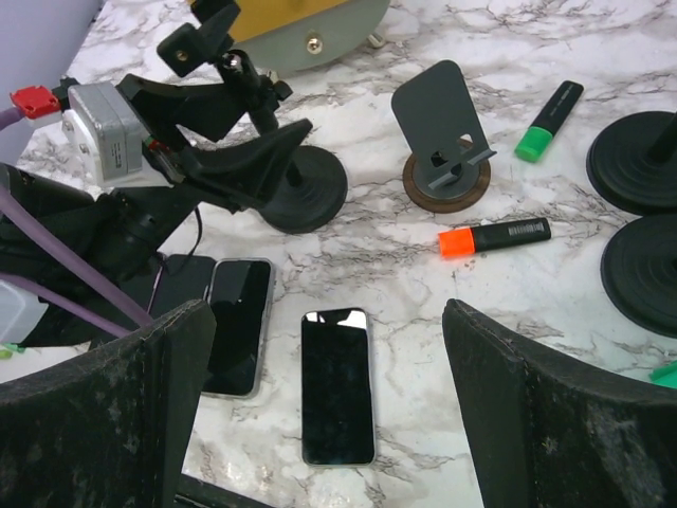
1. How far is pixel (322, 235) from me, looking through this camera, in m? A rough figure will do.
0.47
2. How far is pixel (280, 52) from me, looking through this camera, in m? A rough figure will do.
0.51
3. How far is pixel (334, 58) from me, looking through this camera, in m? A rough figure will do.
0.54
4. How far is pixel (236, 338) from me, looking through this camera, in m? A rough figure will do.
0.44
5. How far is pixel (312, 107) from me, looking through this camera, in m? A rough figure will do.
0.54
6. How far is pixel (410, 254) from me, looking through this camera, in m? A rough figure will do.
0.44
